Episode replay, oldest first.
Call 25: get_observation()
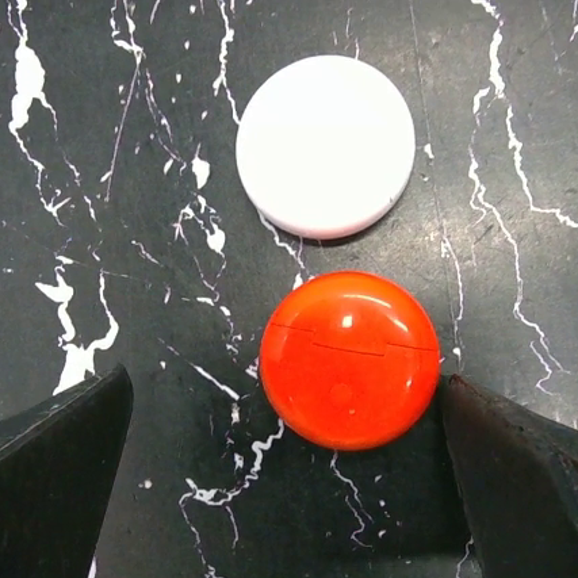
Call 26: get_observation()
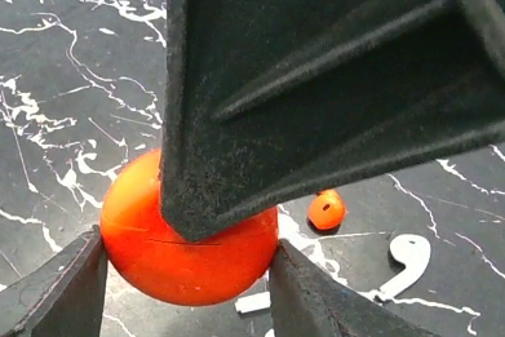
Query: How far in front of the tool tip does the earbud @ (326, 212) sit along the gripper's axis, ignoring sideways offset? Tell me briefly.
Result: About 6 cm along the axis.
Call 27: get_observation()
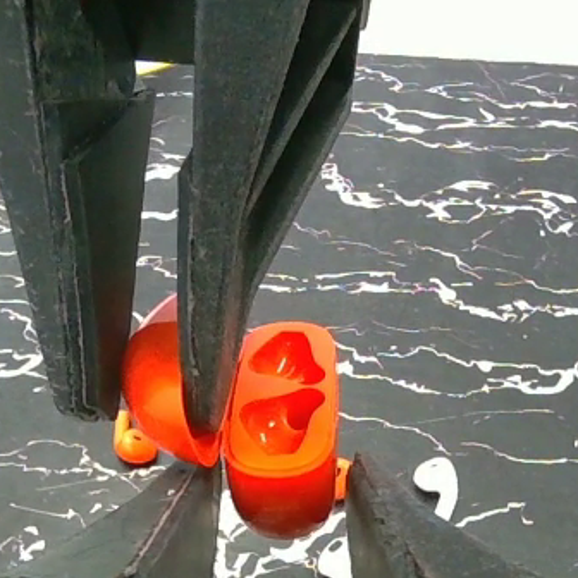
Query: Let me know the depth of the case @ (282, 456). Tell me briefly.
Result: The camera is 12 cm from the case @ (282, 456).
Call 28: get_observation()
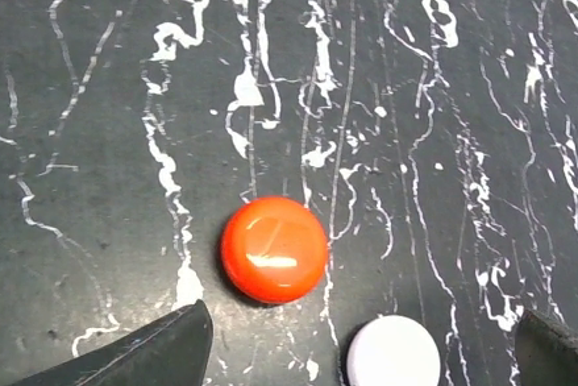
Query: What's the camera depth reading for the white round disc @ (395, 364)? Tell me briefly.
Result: It's roughly 25 cm from the lens.
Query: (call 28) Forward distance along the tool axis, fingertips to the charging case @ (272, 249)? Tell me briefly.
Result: About 7 cm along the axis.
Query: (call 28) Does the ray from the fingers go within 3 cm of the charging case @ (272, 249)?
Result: Nope
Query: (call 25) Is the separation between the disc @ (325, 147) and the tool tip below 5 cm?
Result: Nope
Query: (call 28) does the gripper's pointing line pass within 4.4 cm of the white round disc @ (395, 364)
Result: Nope
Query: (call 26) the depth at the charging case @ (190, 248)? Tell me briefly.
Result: Maybe 13 cm.
